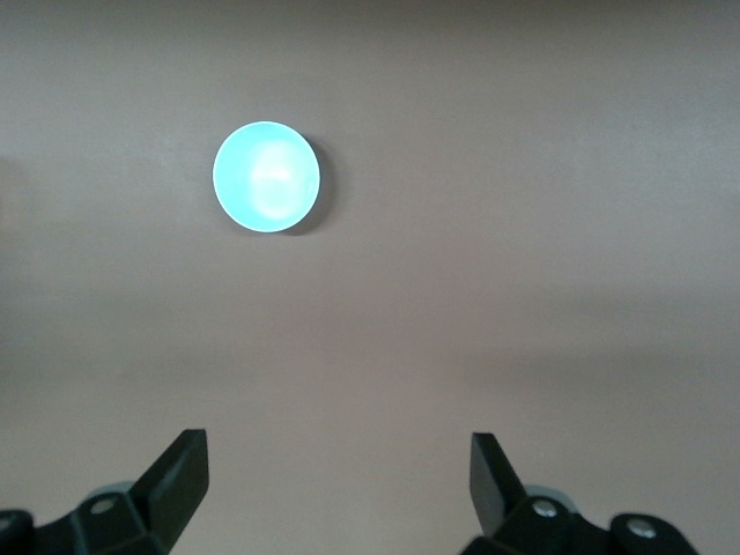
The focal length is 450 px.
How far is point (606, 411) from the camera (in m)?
0.55
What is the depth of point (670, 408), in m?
0.54
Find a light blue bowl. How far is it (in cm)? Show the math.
Position in the image: (266, 167)
Opposite edges: (266, 121), (266, 231)
Span in the image = 231 − 121 = 110 px
True span ≈ 12.1 cm
Depth = focal length × true span / span in the image = 450 × 12.1 / 110 = 49.5 cm
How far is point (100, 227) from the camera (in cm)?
56.1
